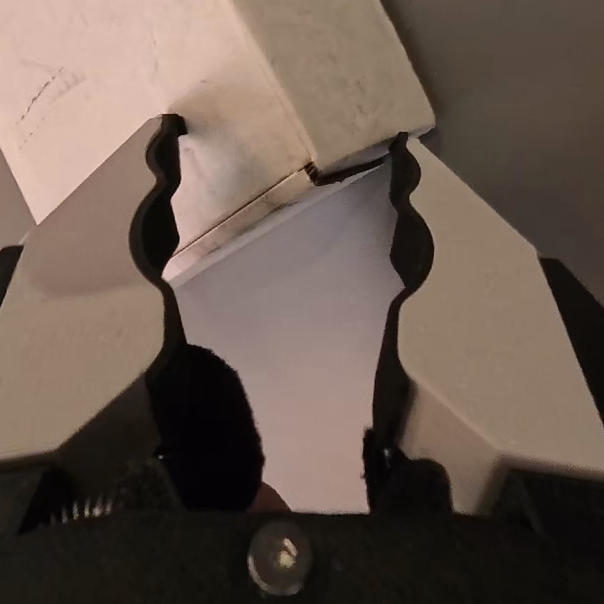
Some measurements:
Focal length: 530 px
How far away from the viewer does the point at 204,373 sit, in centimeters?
21.9 cm
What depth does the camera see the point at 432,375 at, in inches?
2.9 in
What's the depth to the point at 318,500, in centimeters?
22.6 cm
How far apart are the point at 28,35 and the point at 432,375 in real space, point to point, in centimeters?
16.1 cm
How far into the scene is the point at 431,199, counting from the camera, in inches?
4.0 in
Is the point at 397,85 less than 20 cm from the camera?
yes
